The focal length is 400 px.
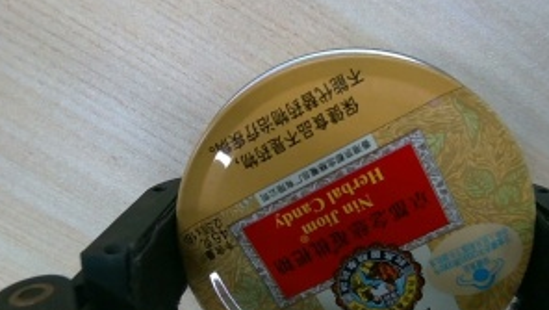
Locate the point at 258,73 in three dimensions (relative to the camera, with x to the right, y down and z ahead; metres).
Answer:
(-0.003, -0.019, 0.096)

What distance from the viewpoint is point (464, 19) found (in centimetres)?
8.8

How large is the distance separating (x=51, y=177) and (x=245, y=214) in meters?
0.065

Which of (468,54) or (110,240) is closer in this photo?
(110,240)

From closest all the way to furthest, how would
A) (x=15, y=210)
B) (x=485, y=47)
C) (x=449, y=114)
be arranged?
(x=449, y=114) < (x=485, y=47) < (x=15, y=210)

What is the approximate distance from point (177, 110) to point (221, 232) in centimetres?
4.1

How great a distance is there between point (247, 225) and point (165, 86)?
0.151 ft

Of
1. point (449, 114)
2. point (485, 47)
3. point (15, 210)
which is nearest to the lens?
point (449, 114)

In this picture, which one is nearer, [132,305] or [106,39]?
[132,305]

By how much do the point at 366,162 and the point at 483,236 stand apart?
24 millimetres

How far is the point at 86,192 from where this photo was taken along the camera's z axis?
10.7 centimetres

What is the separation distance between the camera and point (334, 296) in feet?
0.230

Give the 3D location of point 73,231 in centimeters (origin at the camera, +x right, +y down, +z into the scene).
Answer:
(-5.3, 2.0, 11.0)

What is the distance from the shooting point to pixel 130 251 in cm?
6.4

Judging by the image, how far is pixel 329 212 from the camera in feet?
0.219

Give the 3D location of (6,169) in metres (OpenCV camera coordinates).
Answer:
(-0.068, 0.004, 0.108)

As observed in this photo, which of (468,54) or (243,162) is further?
(468,54)

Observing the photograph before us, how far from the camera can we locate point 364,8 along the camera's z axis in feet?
0.295

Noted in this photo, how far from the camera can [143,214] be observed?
75 millimetres

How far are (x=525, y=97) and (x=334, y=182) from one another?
5.7cm

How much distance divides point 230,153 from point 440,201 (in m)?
0.035

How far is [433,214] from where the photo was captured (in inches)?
2.56

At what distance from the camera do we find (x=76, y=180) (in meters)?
0.107
